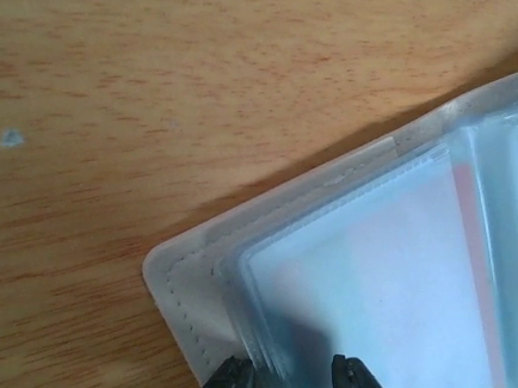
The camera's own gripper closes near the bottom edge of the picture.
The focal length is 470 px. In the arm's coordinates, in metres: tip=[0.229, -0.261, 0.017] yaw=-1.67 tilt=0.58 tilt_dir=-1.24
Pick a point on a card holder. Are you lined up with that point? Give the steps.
Card holder: pixel (406, 257)
Going straight down, the gripper lands at: (287, 379)
Offset right in the picture ≈ 0.030 m
Offset up in the picture ≈ 0.022 m
Picture right, in the arm's axes = (cos(yaw), sin(yaw)) = (cos(-1.67), sin(-1.67)) = (-0.099, -0.995)
Picture up, in the arm's axes = (-sin(yaw), cos(yaw)) = (0.995, -0.099)
Move = offset right × picture right + offset up × picture up = 0.030 × (-0.099, -0.995) + 0.022 × (0.995, -0.099) = (0.019, -0.032) m
Target = tip + move = (0.229, -0.261) + (0.019, -0.032) = (0.248, -0.293) m
Distance to move = √(0.019² + (-0.032)²) = 0.037 m
Lined up (within 0.02 m)? 0.037 ≥ 0.02, so no
